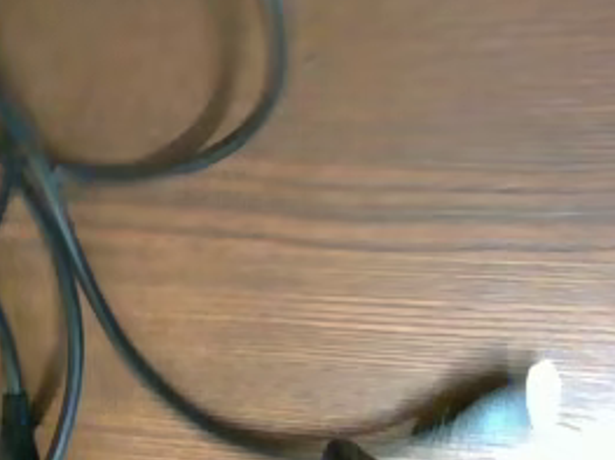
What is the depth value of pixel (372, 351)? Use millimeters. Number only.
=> 276
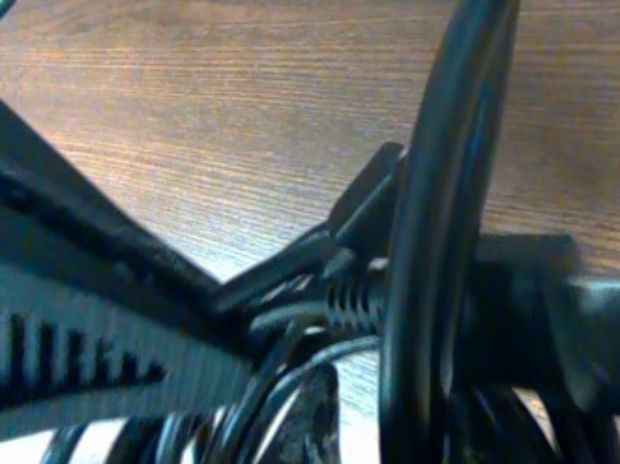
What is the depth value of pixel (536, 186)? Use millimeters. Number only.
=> 163
